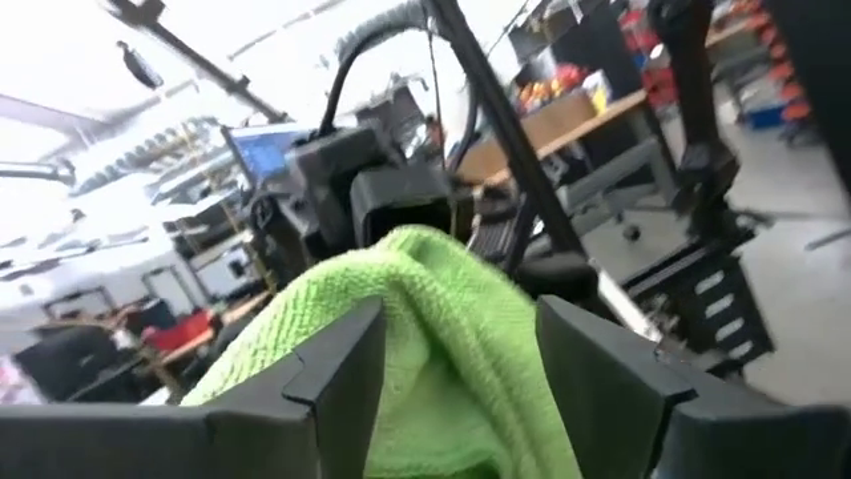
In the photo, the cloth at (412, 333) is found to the left of the gripper.
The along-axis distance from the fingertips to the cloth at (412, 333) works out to 1 centimetre.
